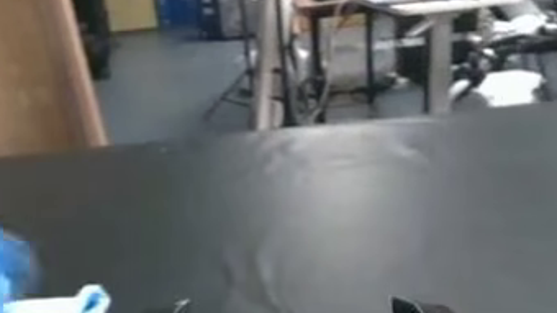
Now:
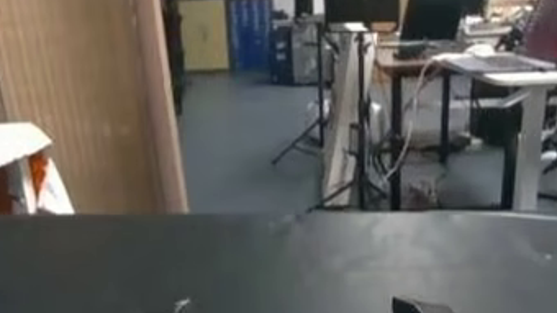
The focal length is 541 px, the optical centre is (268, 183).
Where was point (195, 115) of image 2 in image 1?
[123, 75]
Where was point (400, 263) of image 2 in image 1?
[277, 169]
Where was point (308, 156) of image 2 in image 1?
[240, 107]
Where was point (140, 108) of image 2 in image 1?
[54, 67]
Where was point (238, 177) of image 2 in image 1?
[170, 134]
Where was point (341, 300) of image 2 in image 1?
[216, 205]
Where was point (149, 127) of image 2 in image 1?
[66, 86]
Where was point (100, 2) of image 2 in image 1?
out of view
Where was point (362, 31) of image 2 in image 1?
out of view
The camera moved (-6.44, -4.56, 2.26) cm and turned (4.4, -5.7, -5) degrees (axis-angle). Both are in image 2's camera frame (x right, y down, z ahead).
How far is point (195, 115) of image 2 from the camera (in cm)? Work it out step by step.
In image 1: (123, 75)
Lens distortion: small
Corrected for the turn = (123, 75) rotated by (-4.4, 5.7, 5) degrees = (189, 110)
Shift in x = 189 - 195 = -6 px, too small to triangulate
Depth ~ 503.1 cm
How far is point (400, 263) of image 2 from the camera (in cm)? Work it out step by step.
In image 1: (277, 169)
Lens distortion: small
Corrected for the turn = (277, 169) rotated by (-4.4, 5.7, 5) degrees = (330, 214)
Shift in x = 330 - 400 = -70 px
Pixels from centre = 330 - 268 = 62 px
Depth = (focal length * move right - pixels from centre * move ahead) / shift = (541 * (-6.44) - 62 * 2.26) / (-70) = (-3484.04 - 140.12) / (-70) = -3624.16 / (-70) = 51.8 cm
